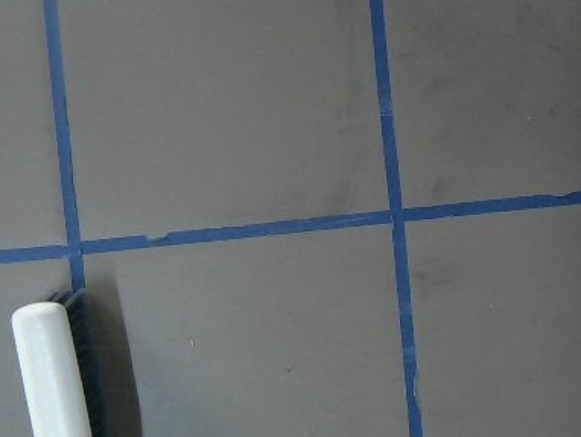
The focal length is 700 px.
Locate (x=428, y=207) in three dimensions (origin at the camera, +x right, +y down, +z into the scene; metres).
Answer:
(0.105, -0.008, 0.530)

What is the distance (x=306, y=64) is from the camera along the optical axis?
52.9 cm

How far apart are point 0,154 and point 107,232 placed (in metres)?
0.098

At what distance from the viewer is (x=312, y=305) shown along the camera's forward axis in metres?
0.539

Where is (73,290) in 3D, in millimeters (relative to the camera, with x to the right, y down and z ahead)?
(-164, 54, 547)

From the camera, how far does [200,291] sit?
0.543m

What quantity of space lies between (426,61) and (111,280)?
0.954ft

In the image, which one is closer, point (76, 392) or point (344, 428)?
point (76, 392)

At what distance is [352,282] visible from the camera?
0.536m

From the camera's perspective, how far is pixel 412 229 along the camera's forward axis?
531 millimetres

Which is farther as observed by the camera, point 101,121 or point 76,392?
point 101,121

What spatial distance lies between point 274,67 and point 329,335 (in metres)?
0.208

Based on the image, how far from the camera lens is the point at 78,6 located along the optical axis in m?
0.535

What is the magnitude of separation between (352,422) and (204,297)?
149 mm

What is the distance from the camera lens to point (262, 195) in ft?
1.759

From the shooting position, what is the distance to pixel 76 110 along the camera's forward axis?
1.770ft

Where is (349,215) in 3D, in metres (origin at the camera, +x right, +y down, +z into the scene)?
(0.045, -0.002, 0.533)

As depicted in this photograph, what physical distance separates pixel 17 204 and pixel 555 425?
44.5cm

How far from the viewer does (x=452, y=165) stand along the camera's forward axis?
527 millimetres

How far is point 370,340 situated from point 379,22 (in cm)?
24.2

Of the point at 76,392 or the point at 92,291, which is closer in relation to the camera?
the point at 76,392
